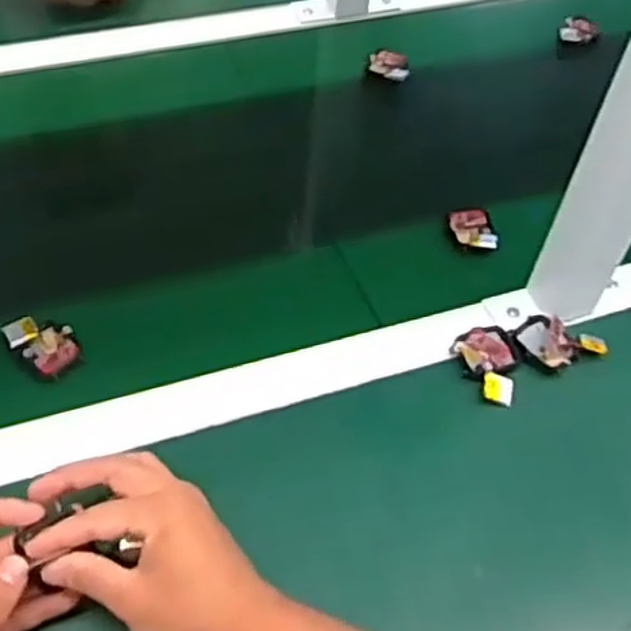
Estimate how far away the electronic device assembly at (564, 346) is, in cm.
62.4
